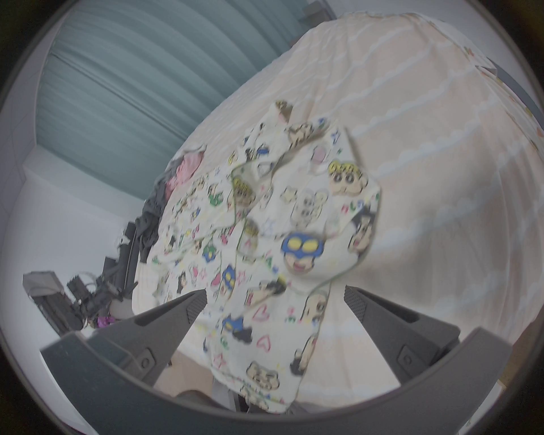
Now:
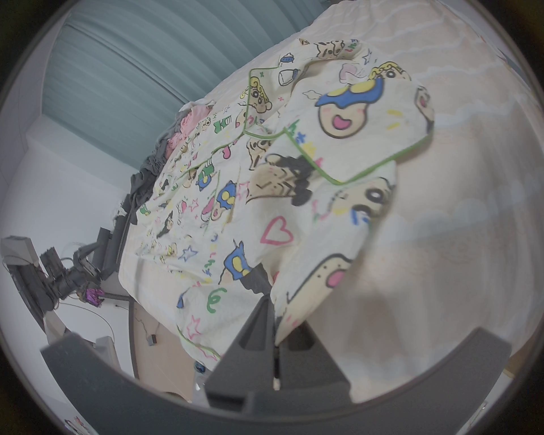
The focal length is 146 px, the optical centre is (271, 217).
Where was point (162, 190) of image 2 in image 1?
[171, 246]
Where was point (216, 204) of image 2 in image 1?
[222, 281]
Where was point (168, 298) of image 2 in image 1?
[194, 342]
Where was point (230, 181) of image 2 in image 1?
[230, 265]
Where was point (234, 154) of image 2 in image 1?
[230, 243]
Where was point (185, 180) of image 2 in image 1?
[192, 246]
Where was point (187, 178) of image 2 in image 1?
[194, 245]
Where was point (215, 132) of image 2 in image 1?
[211, 205]
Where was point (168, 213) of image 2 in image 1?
[181, 271]
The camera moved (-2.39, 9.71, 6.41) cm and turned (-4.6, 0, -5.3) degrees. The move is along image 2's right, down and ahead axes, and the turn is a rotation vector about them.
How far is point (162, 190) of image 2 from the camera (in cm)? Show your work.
In image 1: (171, 246)
Lens distortion: too large to triangulate
Depth ≈ 32.5 cm
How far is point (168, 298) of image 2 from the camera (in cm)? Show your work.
In image 1: (194, 342)
Lens distortion: too large to triangulate
Depth ≈ 17.4 cm
